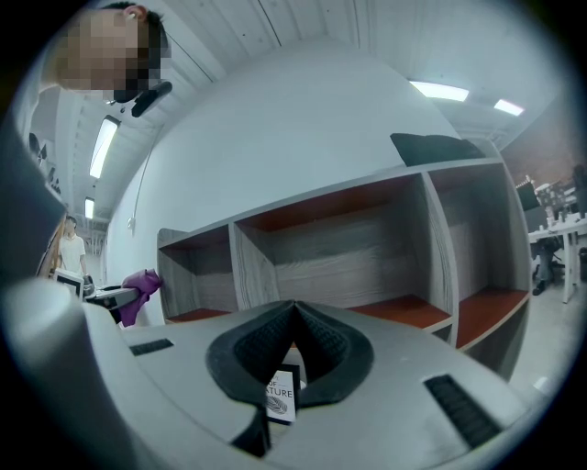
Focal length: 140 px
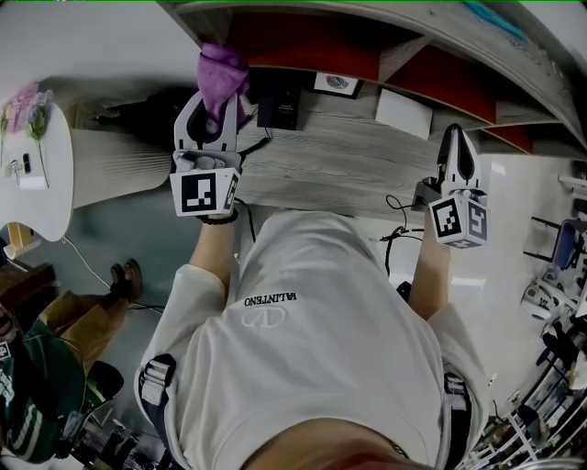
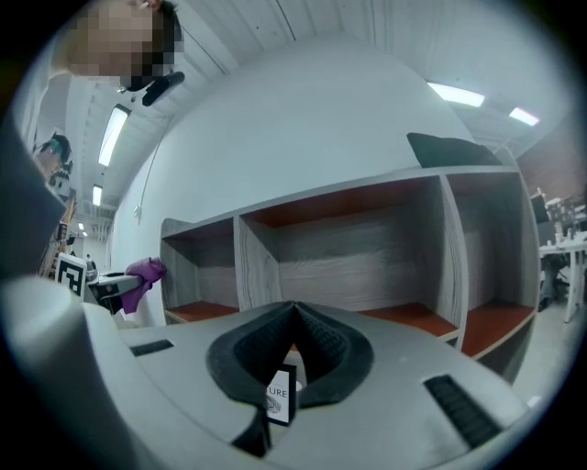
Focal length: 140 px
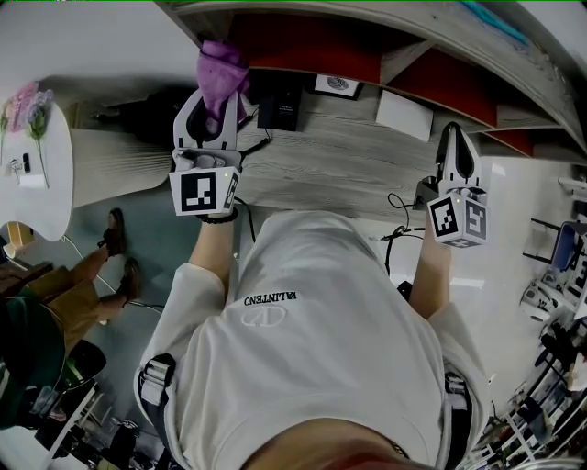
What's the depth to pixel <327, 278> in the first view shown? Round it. 29cm
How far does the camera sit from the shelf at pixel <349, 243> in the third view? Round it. 28cm
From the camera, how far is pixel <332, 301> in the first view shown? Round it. 28cm
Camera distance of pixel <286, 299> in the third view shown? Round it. 30cm
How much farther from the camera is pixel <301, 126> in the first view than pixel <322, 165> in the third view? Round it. 5cm
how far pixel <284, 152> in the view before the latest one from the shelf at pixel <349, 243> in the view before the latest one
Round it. 31cm
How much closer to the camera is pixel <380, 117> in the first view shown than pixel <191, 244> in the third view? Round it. 10cm
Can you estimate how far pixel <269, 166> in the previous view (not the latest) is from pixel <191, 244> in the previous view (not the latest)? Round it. 37cm
